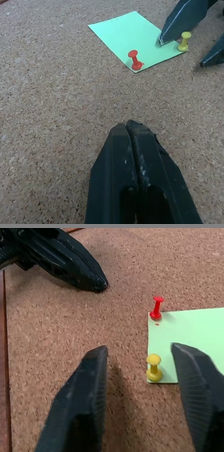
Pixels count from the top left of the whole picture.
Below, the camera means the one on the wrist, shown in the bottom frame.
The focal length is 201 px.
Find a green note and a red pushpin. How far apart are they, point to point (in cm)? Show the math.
Green note: pixel (213, 344), depth ≈ 11.0 cm
Red pushpin: pixel (156, 307), depth ≈ 12.3 cm
Difference in the image plane ≈ 3.6 cm
Depth difference = 12.3 - 11.0 = 1.3 cm
Distance = √(difference in the image plane² + depth difference²) = √(3.6² + 1.3²) = 3.8 cm
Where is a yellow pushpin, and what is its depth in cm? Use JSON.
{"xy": [153, 367], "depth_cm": 9.5}
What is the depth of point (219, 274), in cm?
14.8
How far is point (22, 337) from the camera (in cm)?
13.5
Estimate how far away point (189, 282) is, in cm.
14.7
